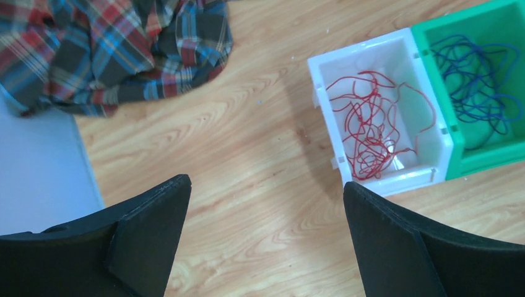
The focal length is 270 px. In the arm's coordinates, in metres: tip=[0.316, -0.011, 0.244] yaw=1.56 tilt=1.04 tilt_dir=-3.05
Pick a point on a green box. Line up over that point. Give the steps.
Green box: pixel (491, 23)
Going straight down, the gripper lands at: (294, 190)
Error right in the picture ~ 0.236 m
Error up in the picture ~ 0.201 m
Picture right, in the arm's axes = (cos(yaw), sin(yaw)) = (cos(1.56), sin(1.56)) = (0.011, 1.000)
Picture up, in the arm's axes = (-sin(yaw), cos(yaw)) = (-1.000, 0.011)
Move = error right * picture right + error up * picture up = 0.236 * (0.011, 1.000) + 0.201 * (-1.000, 0.011) = (-0.198, 0.238) m
Target = tip + move = (0.316, -0.011) + (-0.198, 0.238) = (0.118, 0.227) m
Distance to move = sqrt((-0.198)**2 + 0.238**2) = 0.310 m
Lined up already (within 0.02 m)? 0.310 >= 0.02, so no
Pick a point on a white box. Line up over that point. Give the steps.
White box: pixel (385, 55)
Going straight down, the gripper lands at: (294, 190)
Error right in the picture ~ 0.112 m
Error up in the picture ~ 0.161 m
Picture right, in the arm's axes = (cos(yaw), sin(yaw)) = (cos(1.56), sin(1.56)) = (0.011, 1.000)
Picture up, in the arm's axes = (-sin(yaw), cos(yaw)) = (-1.000, 0.011)
Move = error right * picture right + error up * picture up = 0.112 * (0.011, 1.000) + 0.161 * (-1.000, 0.011) = (-0.160, 0.114) m
Target = tip + move = (0.316, -0.011) + (-0.160, 0.114) = (0.156, 0.103) m
Distance to move = sqrt((-0.160)**2 + 0.114**2) = 0.196 m
Lined up already (within 0.02 m)? 0.196 >= 0.02, so no
